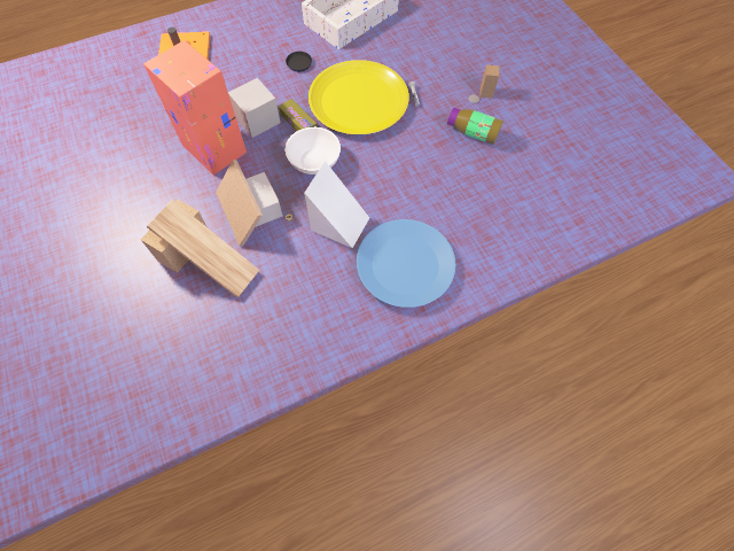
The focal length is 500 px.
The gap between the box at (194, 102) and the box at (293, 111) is 94 millimeters.
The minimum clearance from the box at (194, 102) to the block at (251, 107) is 27 millimeters.
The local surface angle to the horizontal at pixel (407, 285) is 0°.
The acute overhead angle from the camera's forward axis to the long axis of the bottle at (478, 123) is 65°.
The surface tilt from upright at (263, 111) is 1°.
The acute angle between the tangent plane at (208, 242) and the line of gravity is 57°.
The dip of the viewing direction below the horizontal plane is 64°.
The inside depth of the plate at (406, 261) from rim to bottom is 11 millimeters.
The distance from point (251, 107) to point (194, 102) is 137 millimeters.
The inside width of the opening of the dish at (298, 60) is 48 millimeters.
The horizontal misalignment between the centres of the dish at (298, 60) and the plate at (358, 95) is 151 millimeters.
